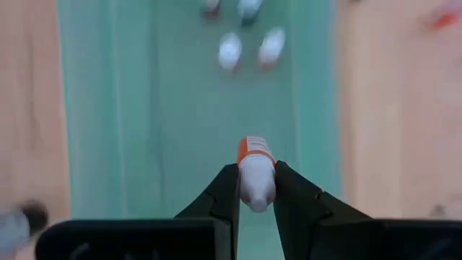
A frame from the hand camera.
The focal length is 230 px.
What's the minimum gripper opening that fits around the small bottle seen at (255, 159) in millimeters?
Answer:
13 millimetres
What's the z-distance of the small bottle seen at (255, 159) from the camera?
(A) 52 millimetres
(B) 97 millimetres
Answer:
B
